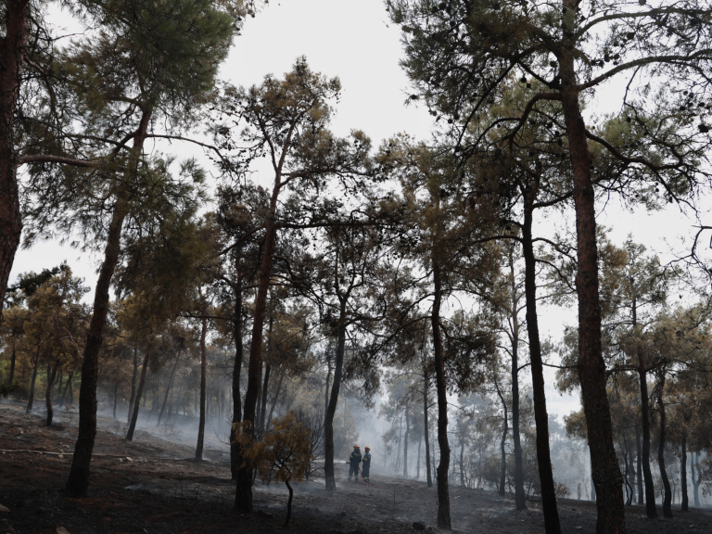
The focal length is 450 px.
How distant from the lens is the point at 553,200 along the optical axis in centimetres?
892

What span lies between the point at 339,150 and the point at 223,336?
1056 centimetres

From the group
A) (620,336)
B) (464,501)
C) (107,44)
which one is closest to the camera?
(107,44)

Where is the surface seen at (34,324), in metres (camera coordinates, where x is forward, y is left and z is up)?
(20.85, 15.40, -2.78)

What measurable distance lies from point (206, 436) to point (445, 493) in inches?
1958

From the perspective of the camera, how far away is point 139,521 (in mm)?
7212

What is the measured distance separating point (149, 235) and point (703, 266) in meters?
8.35

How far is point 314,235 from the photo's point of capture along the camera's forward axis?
398 inches

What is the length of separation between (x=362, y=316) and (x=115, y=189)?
20.3ft

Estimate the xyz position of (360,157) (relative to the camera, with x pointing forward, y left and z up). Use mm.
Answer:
(9908, -85, 2435)

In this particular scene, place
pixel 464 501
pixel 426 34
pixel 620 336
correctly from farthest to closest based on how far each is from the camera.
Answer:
1. pixel 464 501
2. pixel 620 336
3. pixel 426 34

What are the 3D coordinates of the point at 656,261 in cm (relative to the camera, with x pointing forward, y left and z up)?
(1500, -984, 17)

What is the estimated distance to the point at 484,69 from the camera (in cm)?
633

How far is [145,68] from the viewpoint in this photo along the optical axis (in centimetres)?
657

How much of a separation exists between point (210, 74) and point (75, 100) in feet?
8.19

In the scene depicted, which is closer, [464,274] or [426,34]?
[426,34]

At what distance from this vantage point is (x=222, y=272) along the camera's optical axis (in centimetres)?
1308

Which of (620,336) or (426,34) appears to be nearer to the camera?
(426,34)

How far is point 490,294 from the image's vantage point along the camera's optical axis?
11.8m

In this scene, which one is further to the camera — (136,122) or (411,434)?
(411,434)

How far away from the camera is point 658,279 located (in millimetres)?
7348

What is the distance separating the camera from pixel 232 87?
957 cm

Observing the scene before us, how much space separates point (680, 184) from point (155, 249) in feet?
29.1
